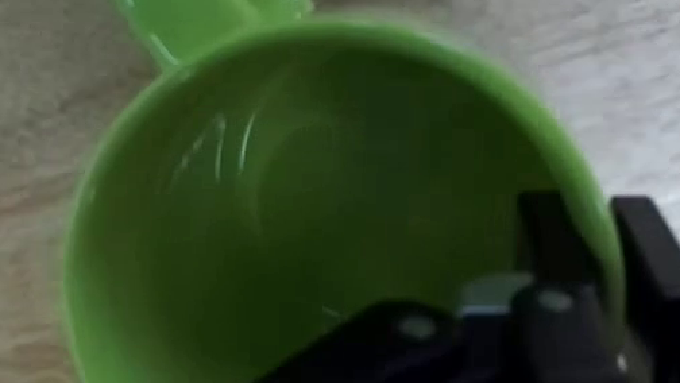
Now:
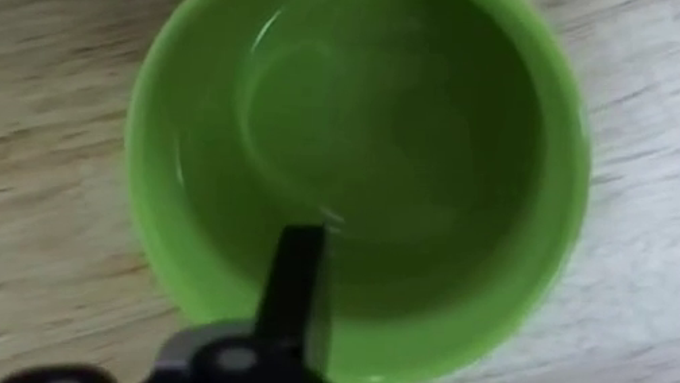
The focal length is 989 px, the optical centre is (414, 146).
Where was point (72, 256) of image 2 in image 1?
out of view
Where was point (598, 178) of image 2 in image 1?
out of view
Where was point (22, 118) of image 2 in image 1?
out of view
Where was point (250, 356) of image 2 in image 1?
on the gripper
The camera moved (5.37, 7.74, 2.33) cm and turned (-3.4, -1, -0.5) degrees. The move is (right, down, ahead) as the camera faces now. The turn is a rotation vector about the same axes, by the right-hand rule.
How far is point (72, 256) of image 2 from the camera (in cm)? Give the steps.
In image 1: out of view, so can't triangulate
Depth by eye ≈ 28.0 cm
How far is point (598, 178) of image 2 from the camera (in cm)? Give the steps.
In image 1: out of view, so can't triangulate
Depth by eye ≈ 27.7 cm
